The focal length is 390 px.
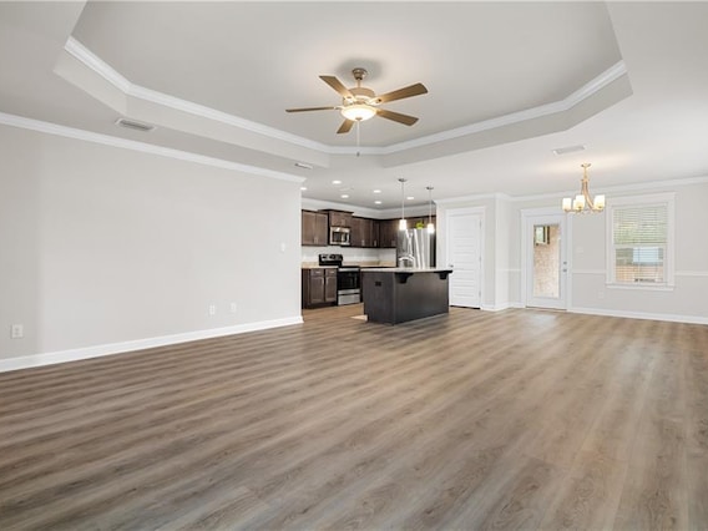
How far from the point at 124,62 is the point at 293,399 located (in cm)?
326

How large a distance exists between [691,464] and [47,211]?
5665 mm

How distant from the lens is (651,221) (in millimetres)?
7314

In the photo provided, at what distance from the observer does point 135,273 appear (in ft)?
15.4

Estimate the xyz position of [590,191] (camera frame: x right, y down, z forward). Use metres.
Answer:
(4.75, -1.49, 7.93)

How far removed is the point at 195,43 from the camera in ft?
9.97

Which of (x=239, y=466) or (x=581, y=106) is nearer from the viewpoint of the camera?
(x=239, y=466)

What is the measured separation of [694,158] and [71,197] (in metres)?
8.05

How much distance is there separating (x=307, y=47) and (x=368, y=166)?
10.1 feet

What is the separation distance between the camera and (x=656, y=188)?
23.7ft

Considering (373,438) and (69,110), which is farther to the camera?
(69,110)

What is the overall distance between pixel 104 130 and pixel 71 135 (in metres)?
0.35

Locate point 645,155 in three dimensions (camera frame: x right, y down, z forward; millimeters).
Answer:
(3936, -1494, 5354)

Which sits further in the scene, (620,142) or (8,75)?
(620,142)

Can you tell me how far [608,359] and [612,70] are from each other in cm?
296

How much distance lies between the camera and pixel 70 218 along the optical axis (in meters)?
4.18

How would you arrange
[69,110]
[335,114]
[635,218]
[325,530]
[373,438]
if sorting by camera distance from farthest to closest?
[635,218] → [335,114] → [69,110] → [373,438] → [325,530]

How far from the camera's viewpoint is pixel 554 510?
1763mm

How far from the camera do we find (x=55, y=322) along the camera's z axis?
13.3 feet

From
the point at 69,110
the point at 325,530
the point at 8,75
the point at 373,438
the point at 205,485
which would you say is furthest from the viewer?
the point at 69,110

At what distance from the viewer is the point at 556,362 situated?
4263 millimetres

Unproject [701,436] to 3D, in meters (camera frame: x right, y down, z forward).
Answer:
(2.19, 1.08, 2.51)

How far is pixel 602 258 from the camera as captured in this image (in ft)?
25.5
